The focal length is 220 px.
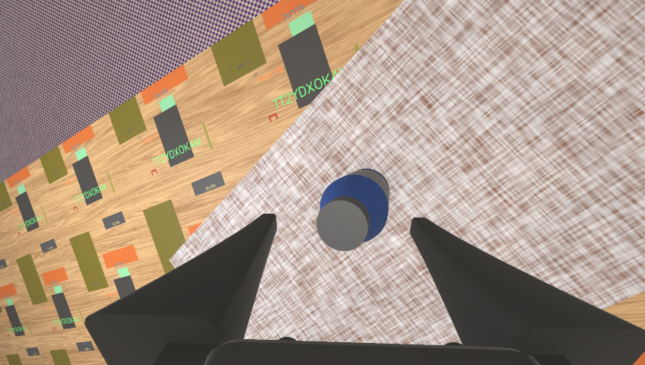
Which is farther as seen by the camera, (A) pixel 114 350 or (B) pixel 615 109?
(B) pixel 615 109

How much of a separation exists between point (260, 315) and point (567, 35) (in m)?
0.433

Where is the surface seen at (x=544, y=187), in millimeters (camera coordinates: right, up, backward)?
(196, -4, -198)

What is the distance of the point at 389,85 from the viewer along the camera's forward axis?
225 millimetres

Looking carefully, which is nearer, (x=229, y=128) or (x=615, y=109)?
(x=615, y=109)

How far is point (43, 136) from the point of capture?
4.624ft

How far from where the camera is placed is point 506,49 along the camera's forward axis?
7.63 inches

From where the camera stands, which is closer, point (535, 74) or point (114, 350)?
point (114, 350)

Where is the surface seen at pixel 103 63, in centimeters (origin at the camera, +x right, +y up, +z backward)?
(-114.7, 62.5, -117.7)

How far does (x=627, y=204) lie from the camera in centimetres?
18.3

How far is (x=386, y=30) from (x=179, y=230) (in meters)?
0.371

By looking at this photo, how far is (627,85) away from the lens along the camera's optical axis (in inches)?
6.88

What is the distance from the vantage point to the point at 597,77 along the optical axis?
0.179m

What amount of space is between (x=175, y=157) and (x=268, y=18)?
0.221 metres

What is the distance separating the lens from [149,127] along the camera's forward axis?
12.91 inches

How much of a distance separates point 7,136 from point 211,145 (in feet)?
7.737

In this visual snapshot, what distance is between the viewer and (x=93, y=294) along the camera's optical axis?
0.420 metres
